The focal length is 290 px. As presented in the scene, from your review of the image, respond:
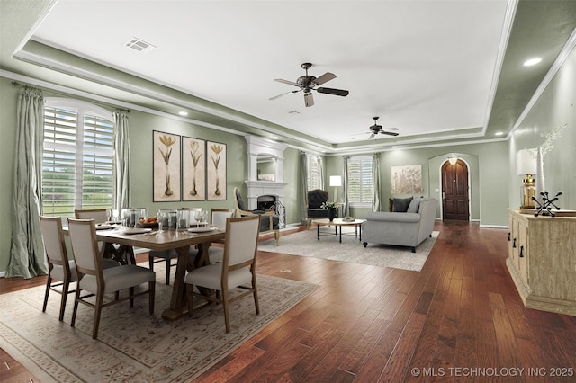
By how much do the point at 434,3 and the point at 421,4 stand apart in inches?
4.5

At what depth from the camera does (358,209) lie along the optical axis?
34.9ft

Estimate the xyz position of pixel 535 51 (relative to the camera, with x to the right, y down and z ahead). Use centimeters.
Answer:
(273, -155, 322)

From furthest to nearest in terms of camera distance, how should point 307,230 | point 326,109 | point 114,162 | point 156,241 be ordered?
point 307,230, point 326,109, point 114,162, point 156,241

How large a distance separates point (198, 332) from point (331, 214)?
490 cm

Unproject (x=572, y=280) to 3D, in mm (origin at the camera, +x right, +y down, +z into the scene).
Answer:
(2393, 752, 2443)

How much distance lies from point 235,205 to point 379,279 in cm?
351

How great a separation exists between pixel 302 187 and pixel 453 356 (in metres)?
7.71

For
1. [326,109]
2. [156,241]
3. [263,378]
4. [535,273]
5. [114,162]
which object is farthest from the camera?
[326,109]

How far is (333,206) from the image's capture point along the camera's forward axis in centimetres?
675

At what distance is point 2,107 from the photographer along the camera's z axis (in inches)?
144

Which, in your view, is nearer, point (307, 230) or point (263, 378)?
point (263, 378)

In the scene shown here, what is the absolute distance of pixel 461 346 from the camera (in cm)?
197

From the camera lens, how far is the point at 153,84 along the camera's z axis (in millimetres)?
4617

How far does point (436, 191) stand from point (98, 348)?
10.3 m

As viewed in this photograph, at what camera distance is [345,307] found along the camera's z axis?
2652mm

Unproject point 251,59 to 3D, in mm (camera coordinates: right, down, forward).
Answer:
(-485, -1754, 3869)

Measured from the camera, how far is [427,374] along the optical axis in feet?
5.51

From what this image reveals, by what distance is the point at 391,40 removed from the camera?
3.42 metres

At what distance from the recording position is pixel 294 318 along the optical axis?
244 centimetres

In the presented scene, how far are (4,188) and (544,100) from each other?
7.38m

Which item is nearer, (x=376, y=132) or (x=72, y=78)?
(x=72, y=78)

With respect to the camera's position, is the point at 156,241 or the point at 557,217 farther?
the point at 557,217
